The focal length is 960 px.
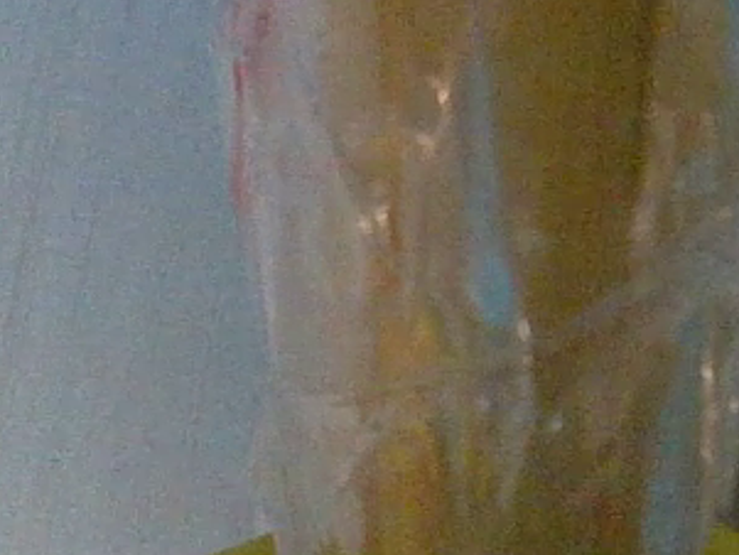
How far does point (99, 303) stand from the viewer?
0.135 meters

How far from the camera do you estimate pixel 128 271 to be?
136 millimetres

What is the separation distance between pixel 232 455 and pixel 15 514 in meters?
0.028

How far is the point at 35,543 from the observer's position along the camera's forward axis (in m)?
0.131

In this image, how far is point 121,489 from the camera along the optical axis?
13.3cm

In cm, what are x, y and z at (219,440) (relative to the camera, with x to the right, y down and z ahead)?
(-2.0, 2.2, 13.5)

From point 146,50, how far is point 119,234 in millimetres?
27

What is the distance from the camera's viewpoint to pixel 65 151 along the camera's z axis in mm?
137

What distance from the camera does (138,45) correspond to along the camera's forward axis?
0.460 ft

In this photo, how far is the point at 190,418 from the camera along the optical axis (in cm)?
13.5

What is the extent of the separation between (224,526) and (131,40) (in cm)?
7.0

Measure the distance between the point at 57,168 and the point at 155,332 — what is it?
27mm

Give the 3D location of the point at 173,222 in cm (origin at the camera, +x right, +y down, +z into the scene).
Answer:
(-2.7, -0.8, 13.8)

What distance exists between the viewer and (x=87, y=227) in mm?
136
